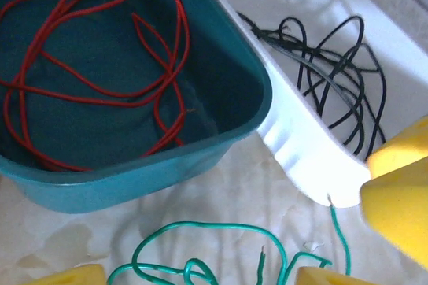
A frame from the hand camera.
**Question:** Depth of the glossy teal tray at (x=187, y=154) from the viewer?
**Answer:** 14.4 cm

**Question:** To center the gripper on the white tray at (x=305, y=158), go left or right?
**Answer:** Right

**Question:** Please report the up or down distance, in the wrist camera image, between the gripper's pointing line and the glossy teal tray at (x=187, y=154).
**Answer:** 1.4 cm up

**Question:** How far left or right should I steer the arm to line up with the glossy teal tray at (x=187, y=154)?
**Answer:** 0.6 cm left

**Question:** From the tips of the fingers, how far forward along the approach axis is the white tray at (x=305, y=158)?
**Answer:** 11.9 cm

